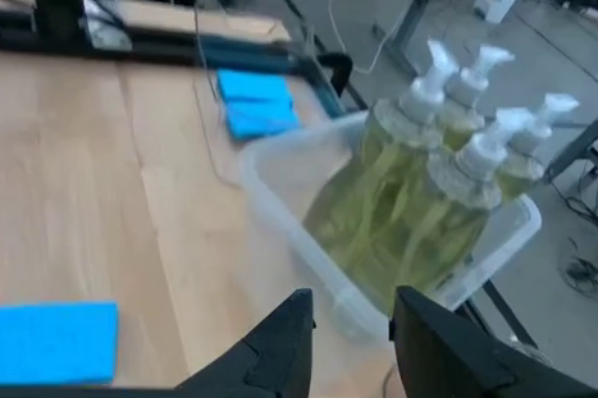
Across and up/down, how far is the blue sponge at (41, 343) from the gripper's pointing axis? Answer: left by 21.2 centimeters, down by 13.1 centimeters
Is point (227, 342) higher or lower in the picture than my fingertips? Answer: lower
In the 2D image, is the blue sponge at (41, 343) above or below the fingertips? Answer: below
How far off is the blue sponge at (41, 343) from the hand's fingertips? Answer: roughly 29.6 centimeters
